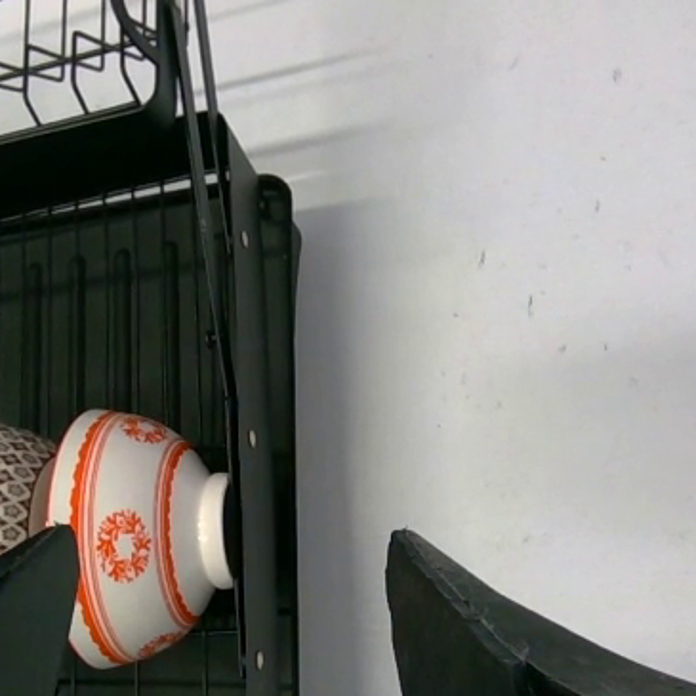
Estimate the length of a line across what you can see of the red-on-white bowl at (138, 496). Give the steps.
Physical size ≈ 10.1 cm
Opposite edges: (97, 410), (176, 639)
Size in pixels = sqrt((176 - 97)^2 + (639 - 410)^2) = 242 px
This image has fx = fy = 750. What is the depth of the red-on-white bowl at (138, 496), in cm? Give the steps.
Depth = focal length * physical size / size in pixels = 750 * 10.1 / 242 = 31.3 cm
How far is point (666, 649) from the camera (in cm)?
34.6
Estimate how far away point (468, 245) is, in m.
0.406
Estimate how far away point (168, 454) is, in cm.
31.1
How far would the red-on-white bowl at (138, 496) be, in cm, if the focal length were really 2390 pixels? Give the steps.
Depth = focal length * physical size / size in pixels = 2390 * 10.1 / 242 = 99.7 cm
